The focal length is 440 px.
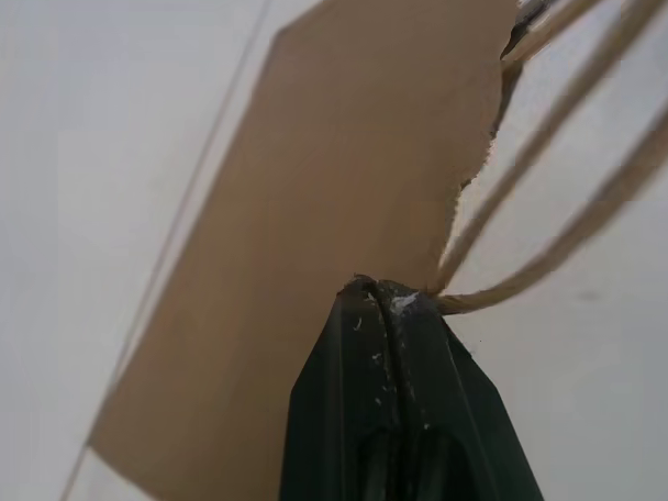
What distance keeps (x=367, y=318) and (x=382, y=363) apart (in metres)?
0.010

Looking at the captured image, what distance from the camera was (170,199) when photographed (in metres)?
0.264

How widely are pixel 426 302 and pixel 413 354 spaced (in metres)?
0.014

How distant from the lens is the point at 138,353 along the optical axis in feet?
0.732

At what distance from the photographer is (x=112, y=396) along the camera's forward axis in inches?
8.53

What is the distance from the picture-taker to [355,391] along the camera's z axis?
6.1cm

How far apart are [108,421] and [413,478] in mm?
201

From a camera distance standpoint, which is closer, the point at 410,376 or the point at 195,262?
the point at 410,376

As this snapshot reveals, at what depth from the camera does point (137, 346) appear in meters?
0.225

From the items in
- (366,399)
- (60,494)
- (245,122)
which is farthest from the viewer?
(245,122)

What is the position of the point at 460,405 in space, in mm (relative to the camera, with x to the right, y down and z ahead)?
(18, 22, 60)

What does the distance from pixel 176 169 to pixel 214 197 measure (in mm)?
48

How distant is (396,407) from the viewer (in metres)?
0.061

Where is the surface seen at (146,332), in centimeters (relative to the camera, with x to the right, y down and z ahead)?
(-9.8, 4.3, 22.8)

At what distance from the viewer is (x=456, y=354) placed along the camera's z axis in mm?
68

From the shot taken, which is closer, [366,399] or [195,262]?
[366,399]

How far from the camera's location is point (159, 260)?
9.74 inches

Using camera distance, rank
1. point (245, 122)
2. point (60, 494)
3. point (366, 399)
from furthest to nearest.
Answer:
point (245, 122), point (60, 494), point (366, 399)

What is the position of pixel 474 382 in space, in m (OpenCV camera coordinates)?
(0.021, 0.020, 0.064)

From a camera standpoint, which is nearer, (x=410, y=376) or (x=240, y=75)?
(x=410, y=376)

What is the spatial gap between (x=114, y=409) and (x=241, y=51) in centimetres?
24.3

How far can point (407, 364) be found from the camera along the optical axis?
0.211 ft
